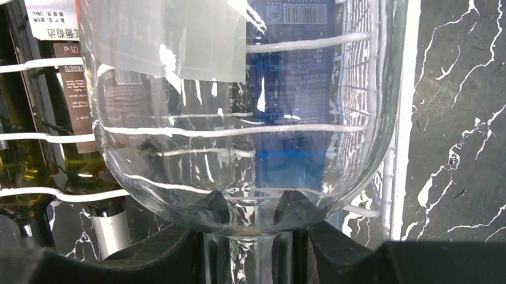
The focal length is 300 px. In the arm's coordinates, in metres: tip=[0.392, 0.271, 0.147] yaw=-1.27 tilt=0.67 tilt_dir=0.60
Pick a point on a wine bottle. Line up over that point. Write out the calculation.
Wine bottle: at (13, 161)
Spot straight below the gripper: (290, 154)
Gap right in the image ≈ -0.227 m
Gap up in the image ≈ -0.003 m
Image right, in the arm's axes = (cos(yaw), sin(yaw)) = (cos(-1.27), sin(-1.27)) = (0.296, -0.955)
Image up, in the arm's axes = (-sin(yaw), cos(yaw)) = (0.955, 0.296)
Move = gap right · image right + gap up · image up = -0.227 · (0.296, -0.955) + (-0.003) · (0.955, 0.296) = (-0.070, 0.216) m
Goal = tip + move = (0.392, 0.271) + (-0.070, 0.216) = (0.322, 0.487) m
Distance to move = √((-0.070)² + 0.216²) = 0.227 m
Lined up before moving (within 0.02 m)? 0.227 ≥ 0.02, so no
